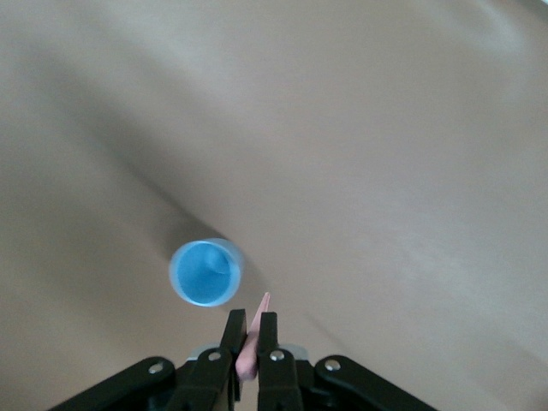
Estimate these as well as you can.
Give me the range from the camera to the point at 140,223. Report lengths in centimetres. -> 49.6 cm.
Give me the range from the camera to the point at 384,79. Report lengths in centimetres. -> 46.6 cm.
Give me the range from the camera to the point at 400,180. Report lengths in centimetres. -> 47.0 cm.
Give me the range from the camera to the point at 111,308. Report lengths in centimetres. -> 50.5 cm.
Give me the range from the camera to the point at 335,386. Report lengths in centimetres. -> 10.2 cm.
